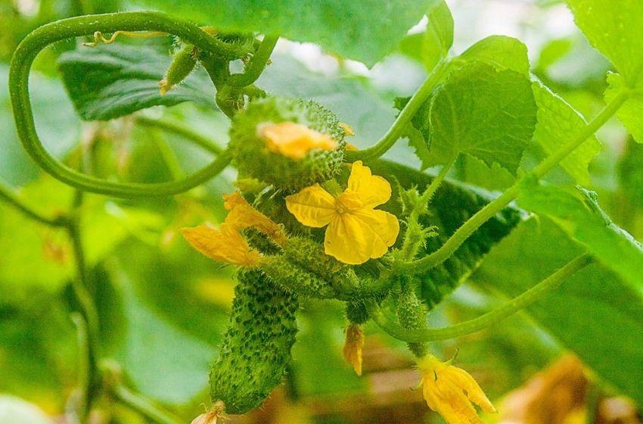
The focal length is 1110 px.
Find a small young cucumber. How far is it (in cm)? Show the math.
Pixel: (253, 344)
Opposite edges: (235, 413), (270, 283)
Size in the image = √((270 - 235)² + (413 - 283)²) = 135 px
Physical size ≈ 5.5 cm
Distance = focal length · physical size / size in the image = 1110 · 5.5 / 135 = 45.2 cm
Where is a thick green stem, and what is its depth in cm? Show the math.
Pixel: (509, 194)
Opposite edges: (396, 271), (627, 96)
Size in the image = √((627 - 396)² + (271 - 96)²) = 290 px
Physical size ≈ 11.7 cm
Distance = focal length · physical size / size in the image = 1110 · 11.7 / 290 = 44.8 cm
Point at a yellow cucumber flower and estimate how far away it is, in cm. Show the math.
Pixel: (349, 216)
Opposite edges: (290, 195), (396, 233)
Size in the image = √((396 - 290)² + (233 - 195)²) = 113 px
Physical size ≈ 4.4 cm
Distance = focal length · physical size / size in the image = 1110 · 4.4 / 113 = 43.2 cm
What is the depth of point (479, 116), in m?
0.464
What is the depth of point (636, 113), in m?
0.489
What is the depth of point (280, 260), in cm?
44.8
